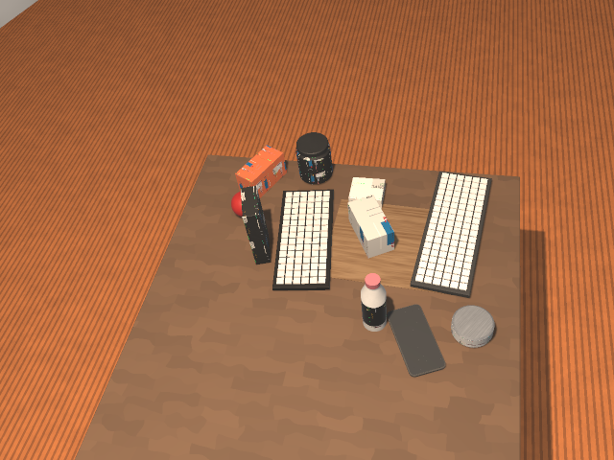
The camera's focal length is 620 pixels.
Checking: how far is the phone @ (415, 340) from the box @ (371, 226)? (Unit: centimeters) Use a full sentence.

The Euclidean distance from the phone @ (415, 340) to the box @ (371, 226) measures 28 centimeters.

Measure how far the keyboard @ (304, 241) and the surface at (531, 279) are from each other. (Unit: centimeters) Use a full sentence.

The direct distance between the keyboard @ (304, 241) and the surface at (531, 279) works out to 101 centimeters.

Okay, the phone @ (415, 340) versus the keyboard @ (304, 241): which one's closer to the camera? Use a full sentence.

Out of the phone @ (415, 340) and the keyboard @ (304, 241), closest to the camera is the phone.

Which is nearer to us in this shot, the surface at (531, 279) or the box @ (371, 226)? Use a full sentence.

Comparing the surface at (531, 279) with the box @ (371, 226), the nearer to the camera is the box @ (371, 226).

Estimate how far from the lens the surface at (508, 186) is. (Unit: centimeters) Use a full sentence.

The surface at (508, 186) has a depth from the camera of 154 centimeters.

